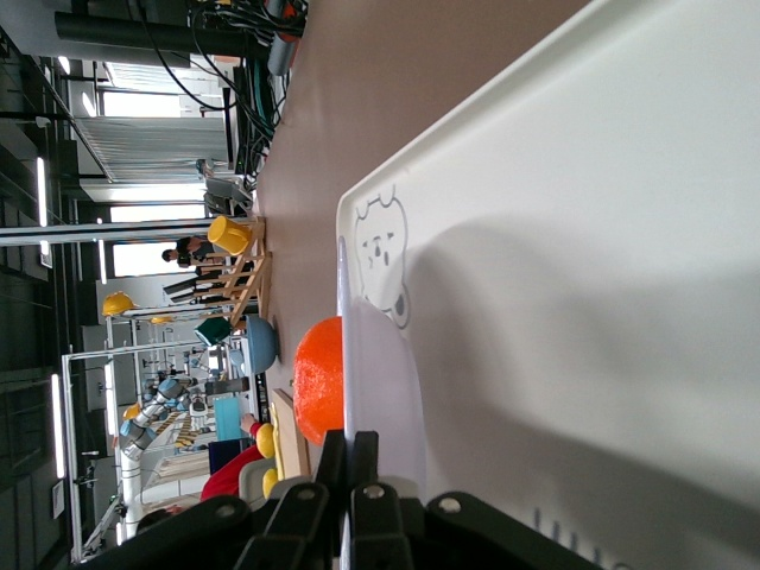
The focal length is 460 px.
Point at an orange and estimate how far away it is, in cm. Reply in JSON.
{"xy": [317, 368], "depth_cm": 21.1}
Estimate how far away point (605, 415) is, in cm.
15.8
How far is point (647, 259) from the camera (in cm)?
13.7
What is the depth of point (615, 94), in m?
0.143
